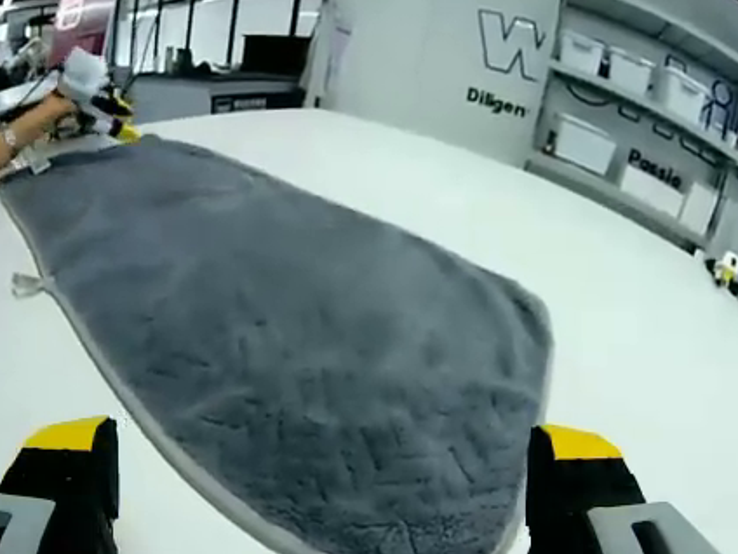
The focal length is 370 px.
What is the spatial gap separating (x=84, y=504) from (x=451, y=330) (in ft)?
0.86

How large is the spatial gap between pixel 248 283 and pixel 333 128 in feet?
2.58

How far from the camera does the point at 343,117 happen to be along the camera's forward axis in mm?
1160

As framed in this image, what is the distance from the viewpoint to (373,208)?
1.558ft

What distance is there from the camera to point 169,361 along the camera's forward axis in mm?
195

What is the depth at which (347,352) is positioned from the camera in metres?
0.24

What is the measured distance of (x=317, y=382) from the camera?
211 mm

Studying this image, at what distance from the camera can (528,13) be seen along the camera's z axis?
6.503 ft

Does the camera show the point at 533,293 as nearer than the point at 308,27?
Yes

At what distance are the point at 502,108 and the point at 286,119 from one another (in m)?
2.04

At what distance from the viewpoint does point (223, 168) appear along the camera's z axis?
0.49m

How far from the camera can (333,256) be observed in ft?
1.11

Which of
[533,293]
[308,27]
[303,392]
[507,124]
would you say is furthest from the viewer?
[308,27]

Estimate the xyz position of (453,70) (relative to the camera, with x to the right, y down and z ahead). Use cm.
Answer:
(69.1, -152.8, 241.2)

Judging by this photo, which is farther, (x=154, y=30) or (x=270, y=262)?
(x=154, y=30)

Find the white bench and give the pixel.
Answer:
(644, 347)

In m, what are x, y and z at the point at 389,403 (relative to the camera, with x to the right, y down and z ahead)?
(0.013, 0.075, 0.210)

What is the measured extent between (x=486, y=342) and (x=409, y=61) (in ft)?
9.12
